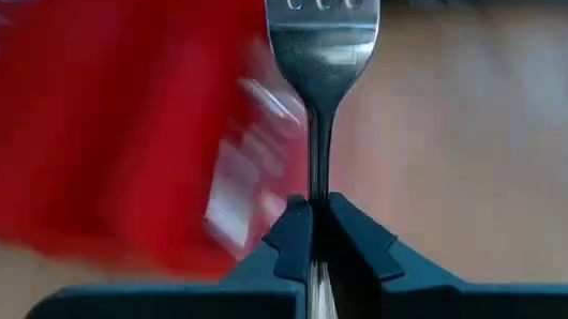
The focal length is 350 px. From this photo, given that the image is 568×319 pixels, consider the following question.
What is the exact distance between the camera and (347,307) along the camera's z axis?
7.8 centimetres

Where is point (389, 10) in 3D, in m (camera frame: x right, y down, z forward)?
(0.114, -0.161, 0.370)

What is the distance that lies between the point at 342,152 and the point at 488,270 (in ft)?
0.45

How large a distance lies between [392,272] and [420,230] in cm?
21.8

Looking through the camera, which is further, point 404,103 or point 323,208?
point 404,103

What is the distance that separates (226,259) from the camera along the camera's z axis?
0.26 m

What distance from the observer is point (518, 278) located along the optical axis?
23.7 centimetres

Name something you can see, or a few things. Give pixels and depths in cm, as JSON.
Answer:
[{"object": "fork", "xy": [319, 24], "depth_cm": 9.4}]

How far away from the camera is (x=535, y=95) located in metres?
0.30

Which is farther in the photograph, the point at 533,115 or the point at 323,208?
the point at 533,115

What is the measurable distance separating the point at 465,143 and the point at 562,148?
7.3 cm

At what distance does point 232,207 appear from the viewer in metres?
0.27

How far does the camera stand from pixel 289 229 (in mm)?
79

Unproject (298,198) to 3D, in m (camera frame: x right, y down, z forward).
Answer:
(0.004, 0.011, 0.100)

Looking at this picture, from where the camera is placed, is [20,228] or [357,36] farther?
[20,228]

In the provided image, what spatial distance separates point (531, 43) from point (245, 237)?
32.1 cm

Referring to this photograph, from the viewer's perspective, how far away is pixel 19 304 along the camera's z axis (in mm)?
275

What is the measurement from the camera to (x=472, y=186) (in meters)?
0.27
